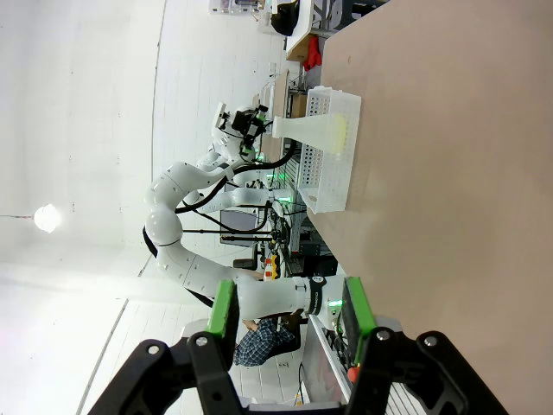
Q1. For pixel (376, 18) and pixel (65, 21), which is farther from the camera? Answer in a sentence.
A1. Pixel (65, 21) is further.

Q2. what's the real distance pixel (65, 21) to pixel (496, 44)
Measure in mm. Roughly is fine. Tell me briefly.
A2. Approximately 4977 millimetres.

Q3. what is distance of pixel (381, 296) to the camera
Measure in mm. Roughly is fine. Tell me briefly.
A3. Looks like 527 millimetres.

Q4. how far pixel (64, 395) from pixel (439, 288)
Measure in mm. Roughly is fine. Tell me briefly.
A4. Straight line: 3195 millimetres.

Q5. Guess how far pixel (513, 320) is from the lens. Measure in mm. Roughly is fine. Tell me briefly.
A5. Looks like 237 millimetres.

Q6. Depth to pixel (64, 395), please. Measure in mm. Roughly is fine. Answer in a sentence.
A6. I'd say 2039 millimetres.

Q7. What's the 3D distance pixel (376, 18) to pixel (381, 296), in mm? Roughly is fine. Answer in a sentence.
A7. My estimate is 558 millimetres.

